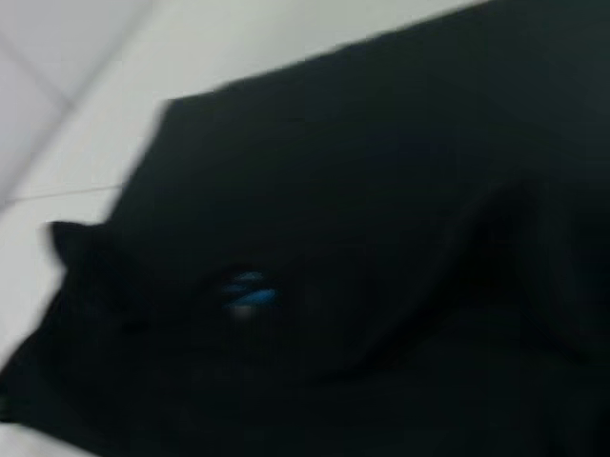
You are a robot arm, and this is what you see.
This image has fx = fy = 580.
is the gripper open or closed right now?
can't tell, no gripper clearly visible

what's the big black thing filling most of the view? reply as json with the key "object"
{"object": "black fabric"}

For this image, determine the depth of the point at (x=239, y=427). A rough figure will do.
358 mm

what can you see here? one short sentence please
there's a large piece of dark cloth with a small blue mark on it, lying over a pale surface with thin lines.

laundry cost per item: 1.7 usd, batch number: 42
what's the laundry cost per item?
1.7 usd

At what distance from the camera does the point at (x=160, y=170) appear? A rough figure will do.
626 mm

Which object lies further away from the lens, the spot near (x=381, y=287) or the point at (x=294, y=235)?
the point at (x=294, y=235)

